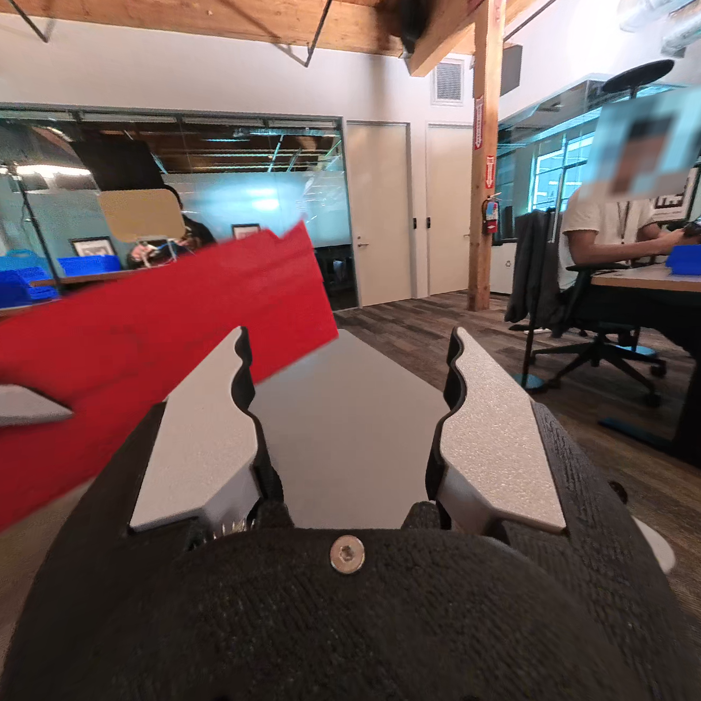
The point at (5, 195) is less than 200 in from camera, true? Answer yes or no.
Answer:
Yes.
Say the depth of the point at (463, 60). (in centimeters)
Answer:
394.6 cm.
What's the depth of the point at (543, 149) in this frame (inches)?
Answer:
173.7 in.
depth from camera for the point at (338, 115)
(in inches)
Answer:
143.5 in.
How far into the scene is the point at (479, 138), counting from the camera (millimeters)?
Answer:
3019 mm.
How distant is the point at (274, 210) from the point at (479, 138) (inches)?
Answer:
96.6 in.
